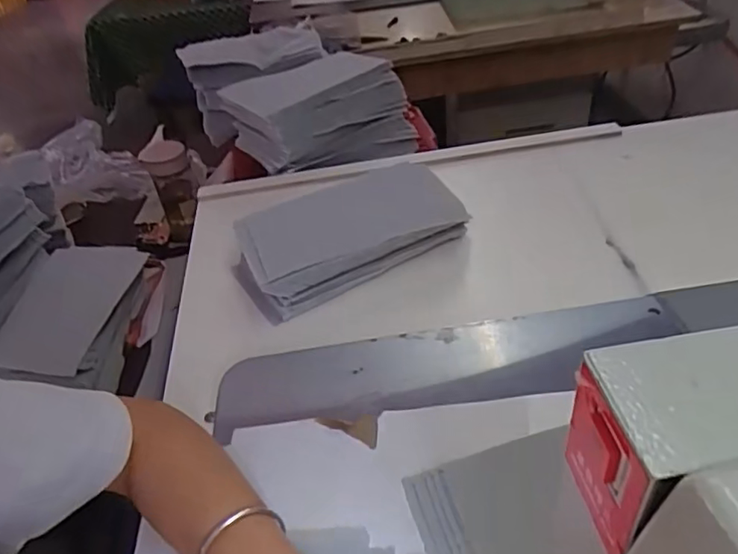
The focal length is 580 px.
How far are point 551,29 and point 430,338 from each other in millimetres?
763

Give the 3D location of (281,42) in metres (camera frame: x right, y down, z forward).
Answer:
(-0.137, -0.369, 0.909)

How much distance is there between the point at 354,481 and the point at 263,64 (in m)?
0.643

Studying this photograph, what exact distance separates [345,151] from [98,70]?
1931 mm

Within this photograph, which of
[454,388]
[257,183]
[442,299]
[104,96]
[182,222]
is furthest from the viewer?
[104,96]

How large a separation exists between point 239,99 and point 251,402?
1.377ft

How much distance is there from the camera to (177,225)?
96.2 centimetres

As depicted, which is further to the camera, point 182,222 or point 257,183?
point 182,222

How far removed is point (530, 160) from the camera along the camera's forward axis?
73.5 cm

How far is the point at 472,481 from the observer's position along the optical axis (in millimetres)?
398

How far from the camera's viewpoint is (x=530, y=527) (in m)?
0.368

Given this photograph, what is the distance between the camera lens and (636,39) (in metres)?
1.061

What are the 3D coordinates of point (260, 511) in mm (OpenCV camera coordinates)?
(-66, 142, 351)

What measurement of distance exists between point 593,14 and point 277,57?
23.33 inches

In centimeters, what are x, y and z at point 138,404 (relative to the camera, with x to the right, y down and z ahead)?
(-15.8, 8.7, 39.7)

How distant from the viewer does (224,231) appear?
0.742m

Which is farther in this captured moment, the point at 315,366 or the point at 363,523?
the point at 315,366

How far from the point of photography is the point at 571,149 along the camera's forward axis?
738mm

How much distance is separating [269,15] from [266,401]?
3.491ft

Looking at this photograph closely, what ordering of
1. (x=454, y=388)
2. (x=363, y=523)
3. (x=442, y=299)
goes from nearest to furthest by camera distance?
(x=363, y=523) < (x=454, y=388) < (x=442, y=299)

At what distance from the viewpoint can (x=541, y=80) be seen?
1114mm

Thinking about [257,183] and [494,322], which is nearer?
[494,322]

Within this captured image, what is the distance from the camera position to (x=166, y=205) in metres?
0.947
